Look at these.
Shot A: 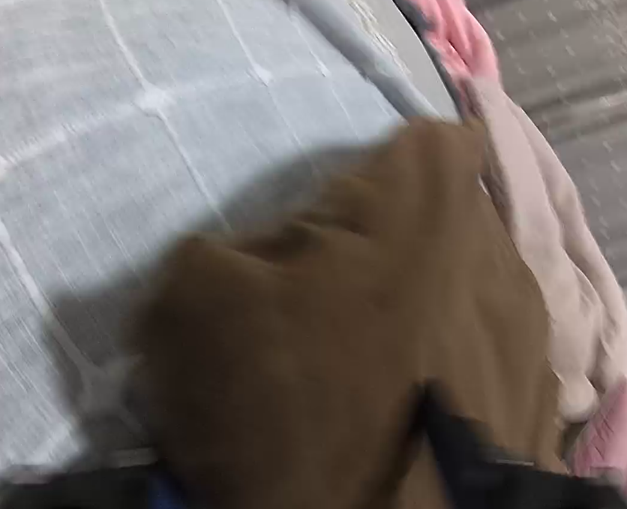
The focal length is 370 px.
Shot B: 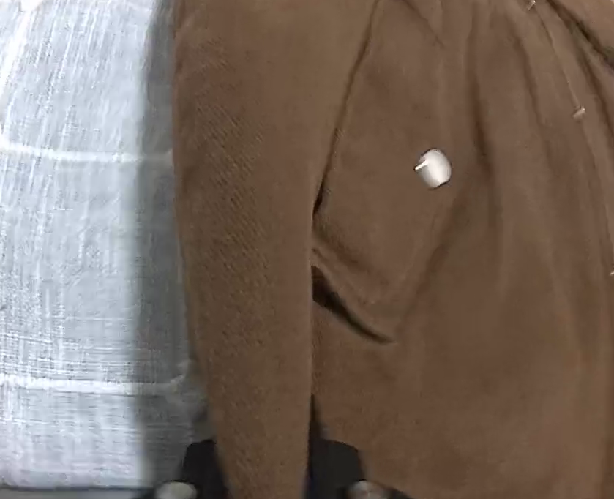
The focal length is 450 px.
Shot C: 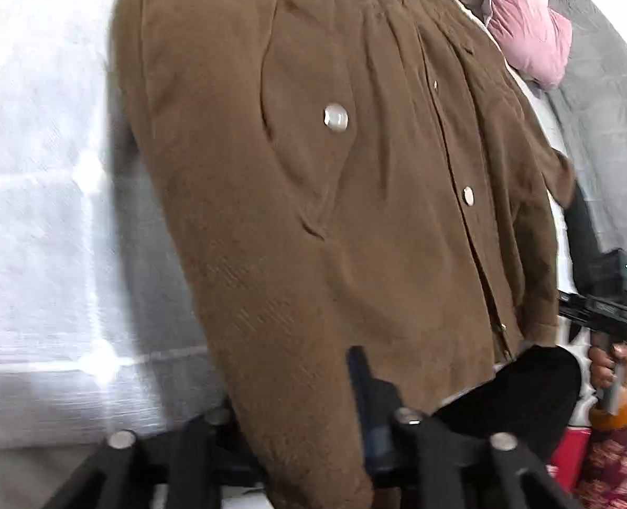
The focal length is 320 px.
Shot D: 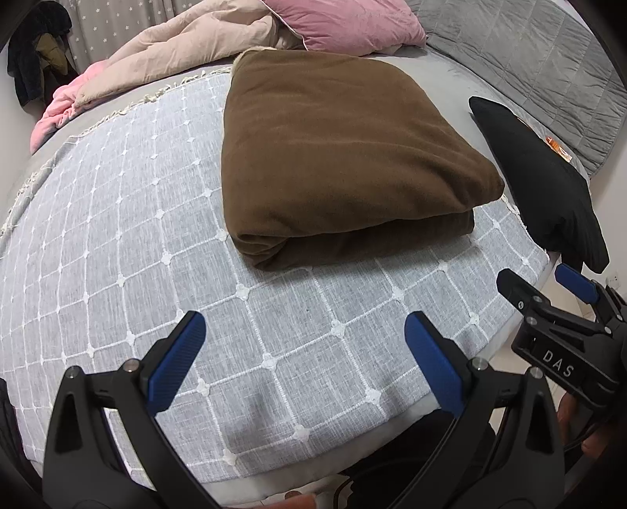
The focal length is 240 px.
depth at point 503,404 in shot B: 15.1 centimetres
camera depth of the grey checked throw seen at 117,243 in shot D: 25.1 centimetres
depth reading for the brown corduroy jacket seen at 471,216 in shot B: 17.1 centimetres
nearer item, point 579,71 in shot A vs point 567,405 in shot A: Point 567,405 in shot A
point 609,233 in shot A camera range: 157.7 centimetres
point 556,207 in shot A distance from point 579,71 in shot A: 124.7 centimetres
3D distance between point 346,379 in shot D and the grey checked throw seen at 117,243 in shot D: 32.2 centimetres
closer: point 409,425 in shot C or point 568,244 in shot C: Point 409,425 in shot C
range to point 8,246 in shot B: 10.0 centimetres
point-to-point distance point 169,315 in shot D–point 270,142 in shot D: 20.4 centimetres
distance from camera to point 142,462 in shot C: 6.0 centimetres
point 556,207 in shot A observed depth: 71.4 centimetres
